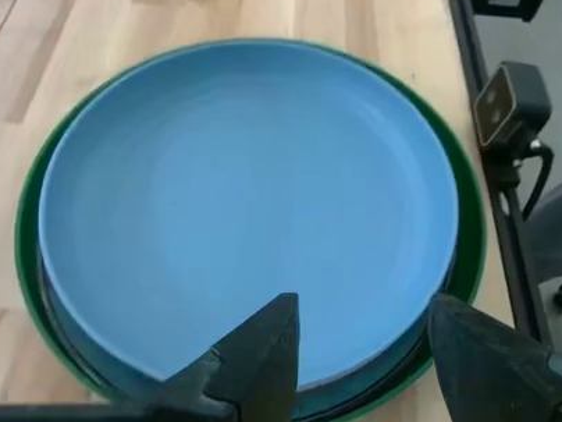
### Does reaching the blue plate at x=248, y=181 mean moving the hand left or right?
Left

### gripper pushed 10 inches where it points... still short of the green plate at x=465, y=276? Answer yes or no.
No

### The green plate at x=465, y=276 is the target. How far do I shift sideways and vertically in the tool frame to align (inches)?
2.5 inches to the right and 1.9 inches down

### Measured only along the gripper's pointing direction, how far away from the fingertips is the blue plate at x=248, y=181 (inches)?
Approx. 5.8 inches

